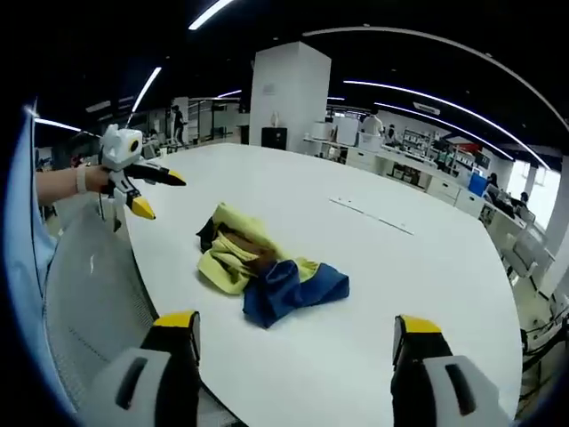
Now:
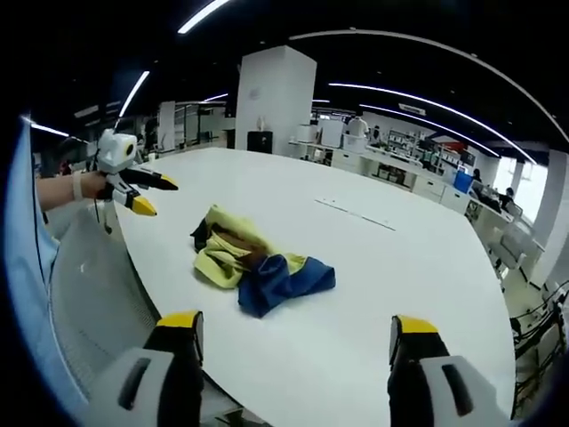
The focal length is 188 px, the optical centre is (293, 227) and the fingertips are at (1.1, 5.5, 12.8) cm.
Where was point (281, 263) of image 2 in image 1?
[291, 270]
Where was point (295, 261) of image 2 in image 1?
[307, 267]
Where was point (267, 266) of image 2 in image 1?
[275, 273]
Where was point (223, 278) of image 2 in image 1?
[228, 283]
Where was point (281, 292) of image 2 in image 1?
[290, 301]
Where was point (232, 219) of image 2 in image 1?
[240, 219]
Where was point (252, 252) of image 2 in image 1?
[261, 256]
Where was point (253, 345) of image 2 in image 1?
[257, 358]
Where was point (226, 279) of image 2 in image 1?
[231, 284]
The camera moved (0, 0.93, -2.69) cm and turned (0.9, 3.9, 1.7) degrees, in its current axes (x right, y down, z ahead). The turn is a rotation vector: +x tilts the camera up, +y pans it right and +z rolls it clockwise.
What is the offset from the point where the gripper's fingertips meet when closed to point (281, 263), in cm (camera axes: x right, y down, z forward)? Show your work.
Match in image 1: (291, 270)
Lens distortion: small
Without the rotation = (291, 270) rotated by (-0.9, -3.9, -1.7) degrees = (279, 273)
Parallax in y = 273 − 263 = 10 px
Pixels from centre = 273 − 227 = 46 px
Depth = (focal length × move down − pixels from centre × move ahead) ÷ parallax = (188 × 0.93 − 46 × (-2.69)) ÷ 10 = (174.84 − (-123.74)) ÷ 10 = 298.58 ÷ 10 = 29.9 cm
Right of the camera = (x − centre x) × depth ÷ focal length = (281 − 293) × 29.9 ÷ 188 = -1.9 cm
Down from the camera = (y − centre y) × depth ÷ focal length = (263 − 227) × 29.9 ÷ 188 = 5.7 cm
Offset = (right, down, depth) − fingertips = (-1.9, 5.7, 29.9) − (1.1, 5.5, 12.8) = (-3.0, 0.2, 17.1) cm
Would the fingertips close on that exact spot? no
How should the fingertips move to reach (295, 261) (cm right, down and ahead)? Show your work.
Match in image 1: (307, 267)
Lens distortion: small
Without the rotation = (307, 267) rotated by (-0.9, -3.9, -1.7) degrees = (295, 270)
Parallax in y = 270 − 261 = 9 px, too small to triangulate
Depth by eye ≈ 33.0 cm
Right of the camera = (x − centre x) × depth ÷ focal length = (295 − 293) × 33.0 ÷ 188 = 0.4 cm
Down from the camera = (y − centre y) × depth ÷ focal length = (261 − 227) × 33.0 ÷ 188 = 6.0 cm
Offset = (right, down, depth) − fingertips = (0.4, 6.0, 33.0) − (1.1, 5.5, 12.8) = (-0.7, 0.5, 20.2) cm
Would the fingertips close on that exact spot? no
